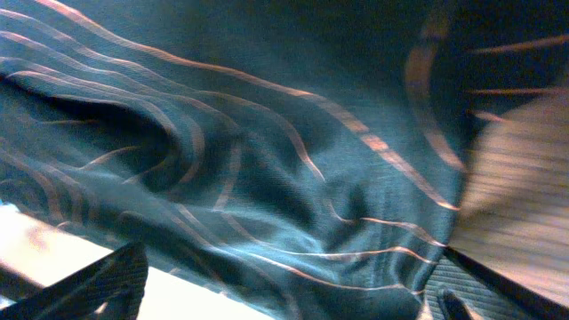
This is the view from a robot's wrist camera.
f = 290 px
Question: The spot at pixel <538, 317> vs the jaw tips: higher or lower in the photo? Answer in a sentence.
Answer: The spot at pixel <538, 317> is lower in the photo.

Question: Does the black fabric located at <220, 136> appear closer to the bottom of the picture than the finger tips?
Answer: No.

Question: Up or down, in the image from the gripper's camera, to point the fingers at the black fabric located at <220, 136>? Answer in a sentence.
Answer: I'd say up.

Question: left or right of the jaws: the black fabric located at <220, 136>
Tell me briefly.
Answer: Left for the black fabric located at <220, 136>.

